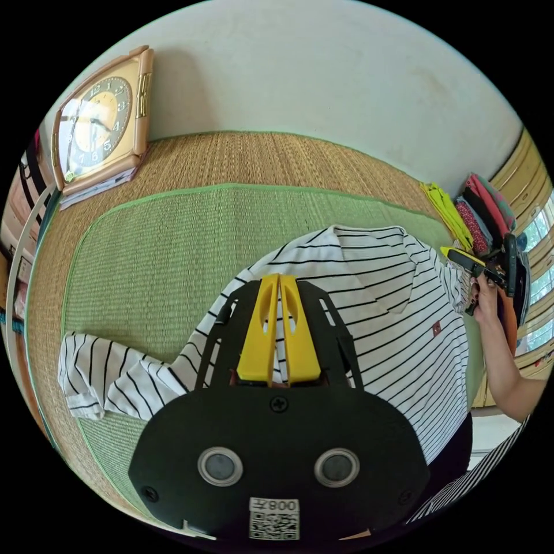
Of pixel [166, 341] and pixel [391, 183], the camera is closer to pixel [166, 341].
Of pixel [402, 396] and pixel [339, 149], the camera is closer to pixel [402, 396].
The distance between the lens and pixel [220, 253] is 17.4 centimetres.
